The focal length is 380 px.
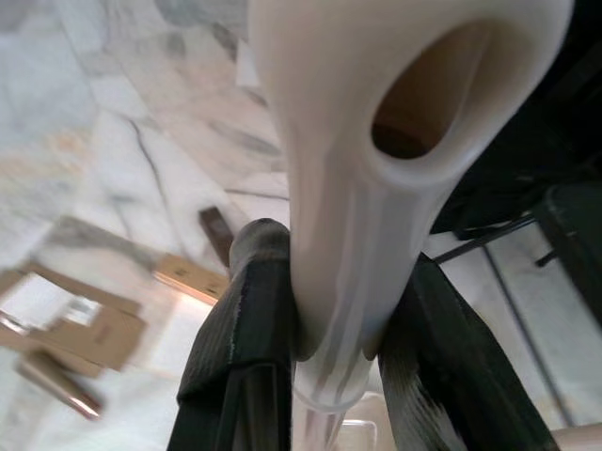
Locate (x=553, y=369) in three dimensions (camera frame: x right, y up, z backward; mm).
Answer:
(576, -332, -861)

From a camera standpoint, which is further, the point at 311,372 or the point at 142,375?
the point at 142,375

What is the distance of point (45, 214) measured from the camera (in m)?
0.787

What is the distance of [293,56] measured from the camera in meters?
0.062

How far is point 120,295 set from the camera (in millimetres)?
739

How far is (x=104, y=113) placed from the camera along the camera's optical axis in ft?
3.051

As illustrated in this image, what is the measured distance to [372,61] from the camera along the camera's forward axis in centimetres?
4.9

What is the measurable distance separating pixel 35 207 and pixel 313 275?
36.06 inches

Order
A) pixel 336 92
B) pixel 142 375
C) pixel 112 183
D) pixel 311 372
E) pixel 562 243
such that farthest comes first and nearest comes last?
1. pixel 112 183
2. pixel 142 375
3. pixel 562 243
4. pixel 311 372
5. pixel 336 92

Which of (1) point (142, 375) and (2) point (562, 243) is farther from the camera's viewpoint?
(1) point (142, 375)

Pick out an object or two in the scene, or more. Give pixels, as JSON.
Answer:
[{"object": "brush handle", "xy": [354, 236]}]

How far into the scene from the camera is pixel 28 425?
61.5 centimetres

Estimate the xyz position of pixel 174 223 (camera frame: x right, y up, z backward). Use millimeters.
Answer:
(-281, 4, -838)

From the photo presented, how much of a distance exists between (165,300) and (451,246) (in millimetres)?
691

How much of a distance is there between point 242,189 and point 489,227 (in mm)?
638

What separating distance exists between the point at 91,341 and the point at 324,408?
0.702 meters

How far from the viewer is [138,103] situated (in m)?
0.969

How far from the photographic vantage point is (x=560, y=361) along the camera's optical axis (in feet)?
2.885
